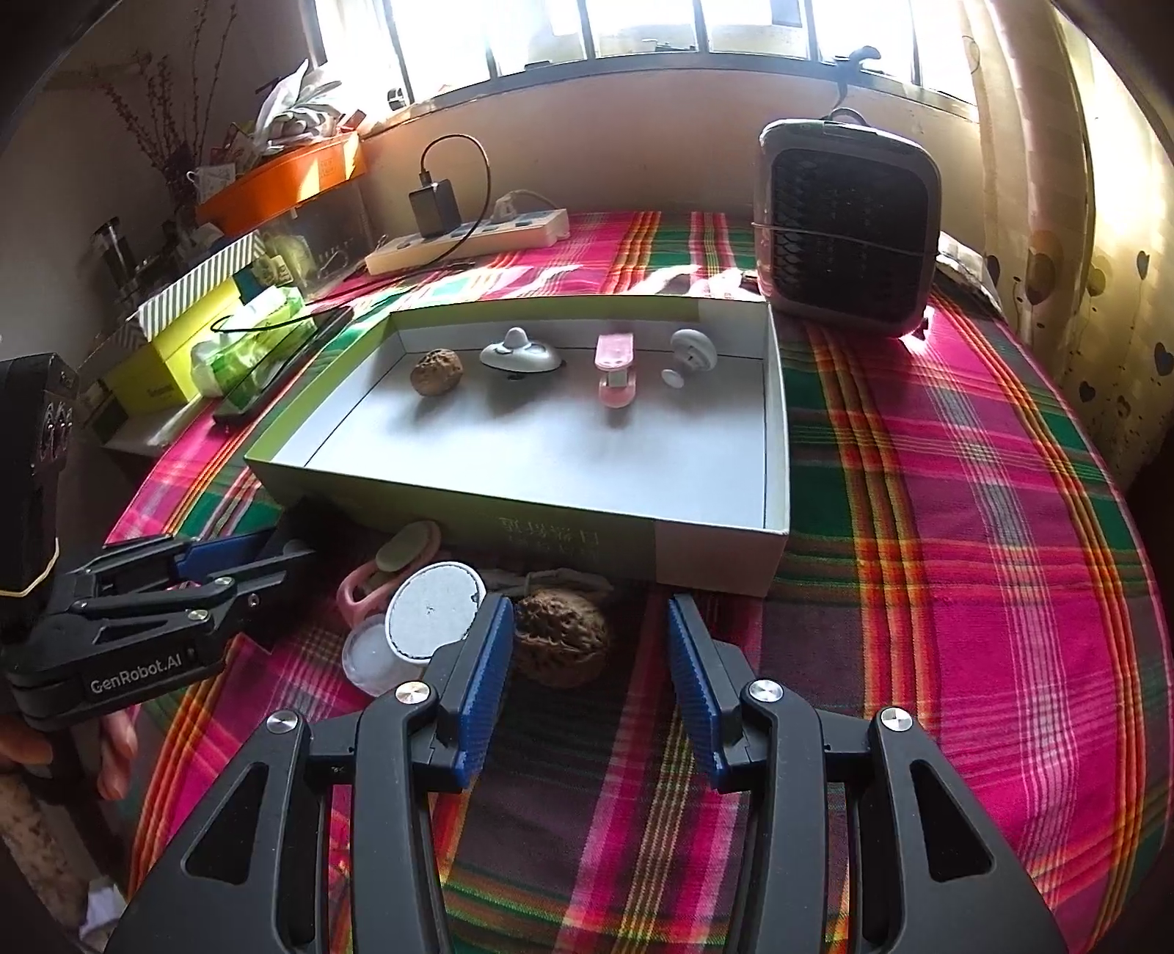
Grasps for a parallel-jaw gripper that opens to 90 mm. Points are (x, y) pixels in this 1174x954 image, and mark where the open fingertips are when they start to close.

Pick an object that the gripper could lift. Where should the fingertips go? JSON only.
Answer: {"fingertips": [[407, 406], [475, 368]]}

